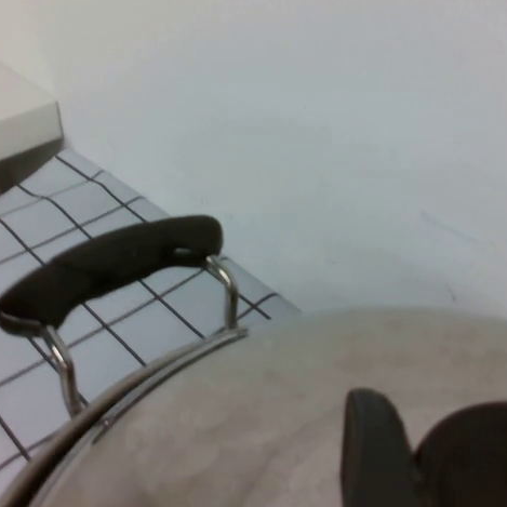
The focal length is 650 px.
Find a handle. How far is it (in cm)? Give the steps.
Location: (99, 266)
Edge pixels: (93, 239), (115, 289)
Span in the image = √((115 − 93)² + (289 − 239)²) = 55 px
Real span ≈ 1.8 cm
Distance = focal length × real span ÷ span in the image = 650 × 1.8 ÷ 55 = 21.3 cm
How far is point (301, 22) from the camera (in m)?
0.31
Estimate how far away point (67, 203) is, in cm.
51.0
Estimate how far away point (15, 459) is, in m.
0.33
